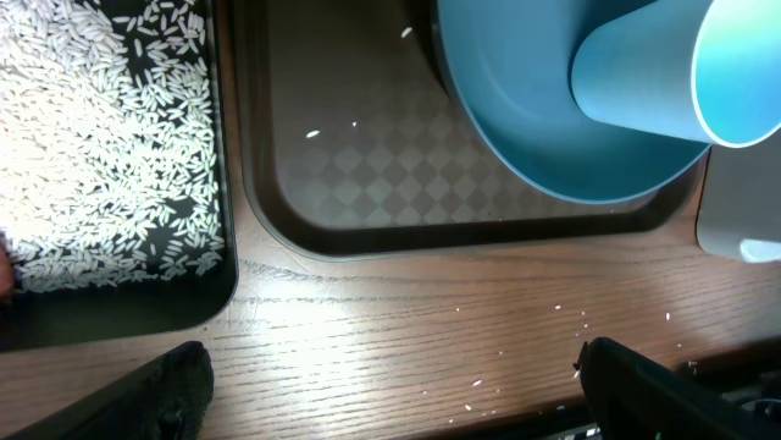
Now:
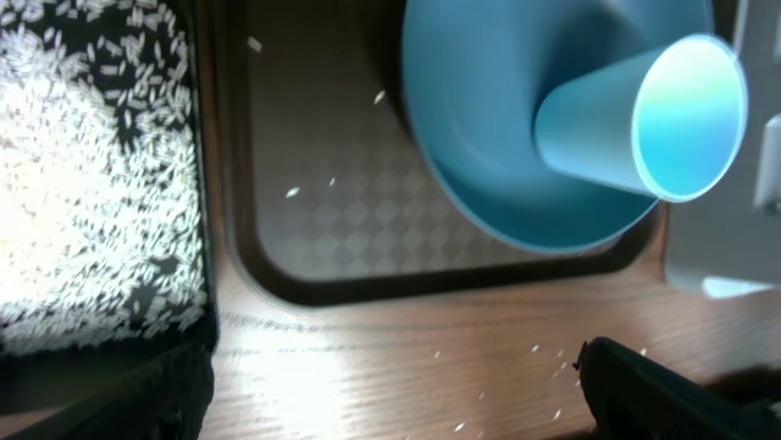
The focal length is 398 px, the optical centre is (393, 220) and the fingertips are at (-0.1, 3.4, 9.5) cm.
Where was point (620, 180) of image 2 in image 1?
[667, 128]
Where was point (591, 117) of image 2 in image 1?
[640, 55]
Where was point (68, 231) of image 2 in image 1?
[81, 167]
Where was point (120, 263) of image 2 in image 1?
[135, 203]
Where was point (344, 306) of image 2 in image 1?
[364, 256]
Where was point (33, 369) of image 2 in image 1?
[51, 307]
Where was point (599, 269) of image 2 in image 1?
[630, 228]
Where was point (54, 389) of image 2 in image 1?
[72, 326]
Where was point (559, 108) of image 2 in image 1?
[600, 48]
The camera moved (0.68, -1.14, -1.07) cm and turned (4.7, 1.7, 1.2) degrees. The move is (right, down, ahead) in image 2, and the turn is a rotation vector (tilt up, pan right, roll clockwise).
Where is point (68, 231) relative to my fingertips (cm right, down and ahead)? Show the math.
In image 1: (81, 167)
Lens distortion: small
With the camera's turn undone = (81, 167) rotated by (-4.7, -1.7, -1.2) degrees = (63, 206)
Parallax in y = 206 - 231 = -25 px
Pixels from centre = 206 - 220 = -14 px
Depth = (focal length * move down - pixels from centre * move ahead) / parallax = (398 * (-1.14) - (-14) * (-1.07)) / (-25) = (-453.72 - 14.98) / (-25) = -468.7 / (-25) = 18.7 cm
Right of the camera ≈ -15.5 cm
Down from the camera ≈ 0.5 cm
From the fingertips = (right, down, depth) - fingertips = (-15.5, 0.5, 18.7) - (-0.1, 3.4, 9.5) = (-15.4, -2.9, 9.2) cm
If I closed now, would that point be between the fingertips? no
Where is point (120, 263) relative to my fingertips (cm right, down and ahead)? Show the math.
In image 1: (135, 203)
Lens distortion: small
With the camera's turn undone = (135, 203) rotated by (-4.7, -1.7, -1.2) degrees = (118, 241)
Parallax in y = 241 - 263 = -22 px
Pixels from centre = 241 - 220 = 21 px
Depth = (focal length * move down - pixels from centre * move ahead) / parallax = (398 * (-1.14) - 21 * (-1.07)) / (-22) = (-453.72 - (-22.47)) / (-22) = -431.25 / (-22) = 19.6 cm
Right of the camera ≈ -13.6 cm
Down from the camera ≈ 2.1 cm
From the fingertips = (right, down, depth) - fingertips = (-13.6, 2.1, 19.6) - (-0.1, 3.4, 9.5) = (-13.5, -1.3, 10.1) cm
If I closed now, would that point be between the fingertips? no
